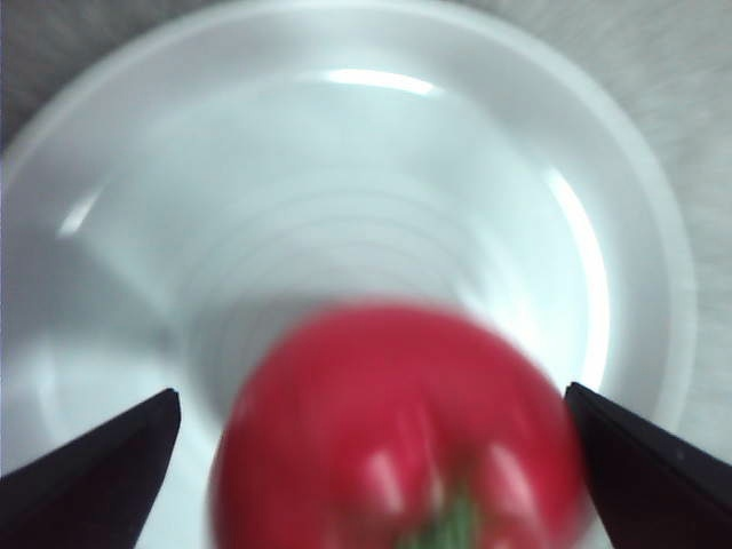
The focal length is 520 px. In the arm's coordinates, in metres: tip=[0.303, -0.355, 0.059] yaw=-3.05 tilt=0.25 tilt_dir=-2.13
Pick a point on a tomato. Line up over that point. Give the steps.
Tomato: pixel (400, 435)
Where the gripper would land: (378, 400)
Offset right in the picture ≈ 0.001 m
Offset up in the picture ≈ 0.001 m
Picture right, in the arm's axes = (cos(yaw), sin(yaw)) = (cos(-3.05), sin(-3.05)) = (-0.996, -0.091)
Picture up, in the arm's axes = (-sin(yaw), cos(yaw)) = (0.091, -0.996)
Move = offset right × picture right + offset up × picture up = 0.001 × (-0.996, -0.091) + 0.001 × (0.091, -0.996) = (-0.001, -0.001) m
Goal = tip + move = (0.303, -0.355) + (-0.001, -0.001) = (0.302, -0.356) m
Length of the move = √((-0.001)² + (-0.001)²) = 0.001 m
Lined up before moving (within 0.02 m)? 0.001 < 0.02, so yes
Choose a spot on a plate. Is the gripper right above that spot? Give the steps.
Plate: pixel (344, 172)
Where the gripper would land: (378, 400)
Offset right in the picture ≈ -0.005 m
Offset up in the picture ≈ 0.054 m
Picture right, in the arm's axes = (cos(yaw), sin(yaw)) = (cos(-3.05), sin(-3.05)) = (-0.996, -0.091)
Picture up, in the arm's axes = (-sin(yaw), cos(yaw)) = (0.091, -0.996)
Move = offset right × picture right + offset up × picture up = -0.005 × (-0.996, -0.091) + 0.054 × (0.091, -0.996) = (0.010, -0.053) m
Goal = tip + move = (0.303, -0.355) + (0.010, -0.053) = (0.313, -0.408) m
Length of the move = √(0.010² + (-0.053)²) = 0.054 m
Lined up (within 0.02 m)? 0.054 ≥ 0.02, so no
